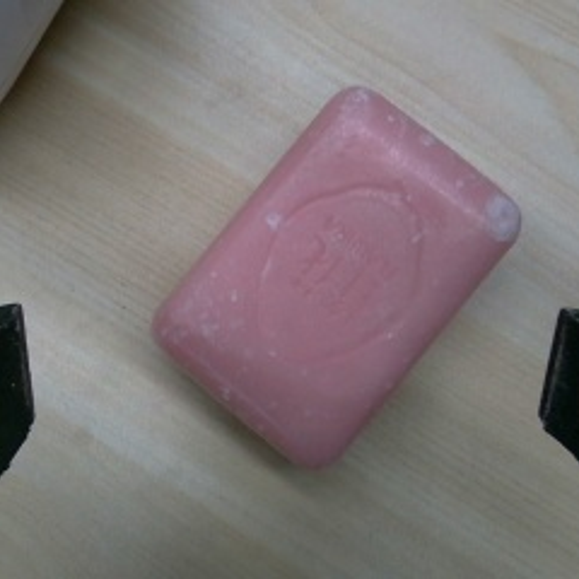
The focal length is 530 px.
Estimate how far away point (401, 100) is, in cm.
14.4
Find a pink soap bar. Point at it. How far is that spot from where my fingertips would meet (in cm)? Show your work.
Where the fingertips would meet: pixel (279, 319), depth: about 11.2 cm
Pink soap bar: pixel (372, 232), depth: about 11.3 cm
Ahead = object depth - fingertip depth = 11.3 - 11.2 = 0.1 cm
Right of the fingertips: about 2.0 cm
Down from the fingertips: about -1.9 cm
Straight-line distance = sqrt(ahead^2 + right^2 + down^2) = sqrt(0.1^2 + 2.0^2 + (-1.9)^2) = 2.8 cm
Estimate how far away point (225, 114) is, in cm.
14.6
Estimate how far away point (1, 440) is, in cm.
8.0
